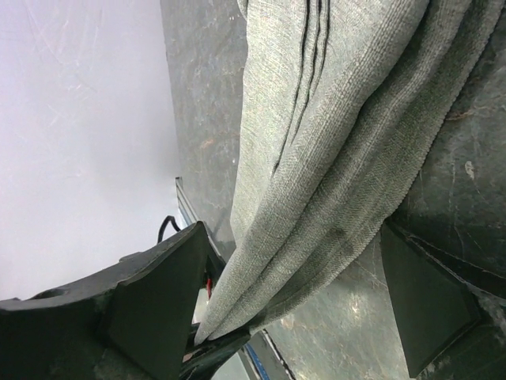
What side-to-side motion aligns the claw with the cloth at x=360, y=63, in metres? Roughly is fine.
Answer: About 0.02 m to the right.
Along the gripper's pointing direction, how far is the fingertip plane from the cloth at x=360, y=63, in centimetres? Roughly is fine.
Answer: Something like 2 cm.
